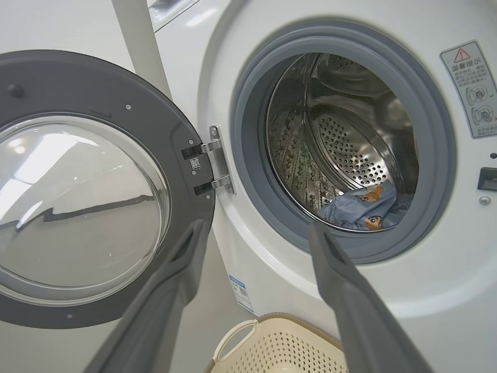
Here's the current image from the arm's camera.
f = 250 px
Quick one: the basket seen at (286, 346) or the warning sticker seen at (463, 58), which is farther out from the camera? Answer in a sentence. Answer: In terms of distance to the camera, between the warning sticker seen at (463, 58) and the basket seen at (286, 346) the larger belongs to the basket.
